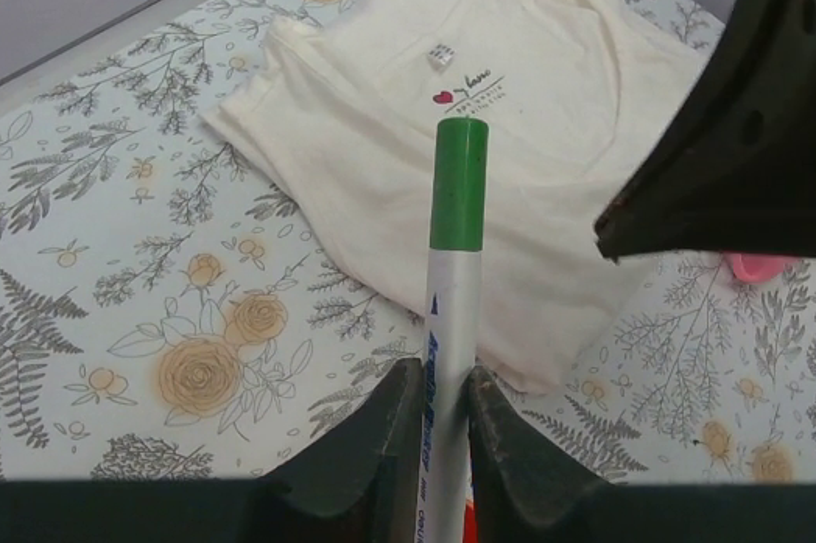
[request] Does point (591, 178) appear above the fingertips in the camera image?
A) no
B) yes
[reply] B
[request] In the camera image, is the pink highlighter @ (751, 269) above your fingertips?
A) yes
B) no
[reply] A
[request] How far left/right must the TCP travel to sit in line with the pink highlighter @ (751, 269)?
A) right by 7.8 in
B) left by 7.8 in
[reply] A
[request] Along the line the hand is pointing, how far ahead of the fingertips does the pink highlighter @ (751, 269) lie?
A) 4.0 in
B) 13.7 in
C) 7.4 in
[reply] C
